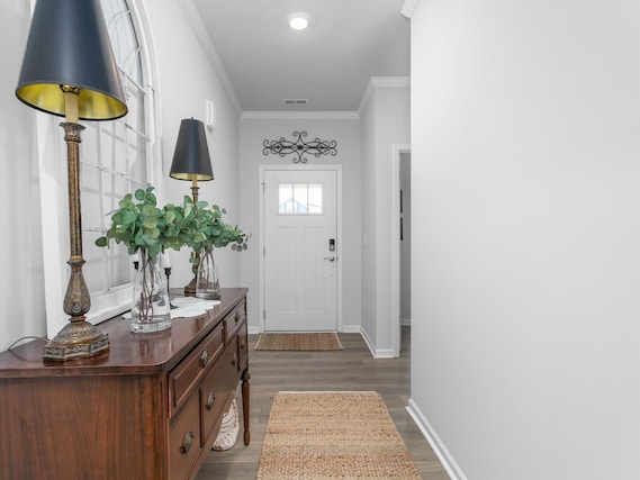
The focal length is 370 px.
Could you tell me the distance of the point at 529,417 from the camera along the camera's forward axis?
124 centimetres

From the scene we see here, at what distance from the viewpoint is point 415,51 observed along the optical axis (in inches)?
95.4

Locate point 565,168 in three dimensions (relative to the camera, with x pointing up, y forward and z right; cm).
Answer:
(20, 107, 69)

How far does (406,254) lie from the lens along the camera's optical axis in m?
5.06

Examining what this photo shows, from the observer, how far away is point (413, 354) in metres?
2.49

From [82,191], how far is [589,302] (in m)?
1.57

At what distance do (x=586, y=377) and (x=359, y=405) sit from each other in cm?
180

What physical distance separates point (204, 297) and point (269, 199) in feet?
9.66

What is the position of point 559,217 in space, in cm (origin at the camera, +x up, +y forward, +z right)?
(6, 109, 69)

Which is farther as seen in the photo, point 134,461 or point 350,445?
point 350,445

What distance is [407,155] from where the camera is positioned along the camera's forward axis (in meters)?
4.81

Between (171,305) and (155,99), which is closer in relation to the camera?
(171,305)

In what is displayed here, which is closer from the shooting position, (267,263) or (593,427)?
(593,427)

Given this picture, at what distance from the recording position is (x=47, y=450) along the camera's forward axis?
2.58 feet

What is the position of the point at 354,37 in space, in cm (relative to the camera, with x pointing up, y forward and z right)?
(154, 282, 26)

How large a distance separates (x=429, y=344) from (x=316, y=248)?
2.53 m

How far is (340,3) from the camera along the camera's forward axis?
2417 millimetres

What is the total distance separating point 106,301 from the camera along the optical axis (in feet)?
4.23

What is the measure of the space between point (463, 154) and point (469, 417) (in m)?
1.17

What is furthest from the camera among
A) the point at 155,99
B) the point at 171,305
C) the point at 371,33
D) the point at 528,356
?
the point at 371,33

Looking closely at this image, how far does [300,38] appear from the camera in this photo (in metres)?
2.80

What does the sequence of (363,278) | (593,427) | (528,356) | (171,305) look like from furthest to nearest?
(363,278)
(171,305)
(528,356)
(593,427)

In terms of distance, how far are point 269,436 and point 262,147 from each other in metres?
3.29
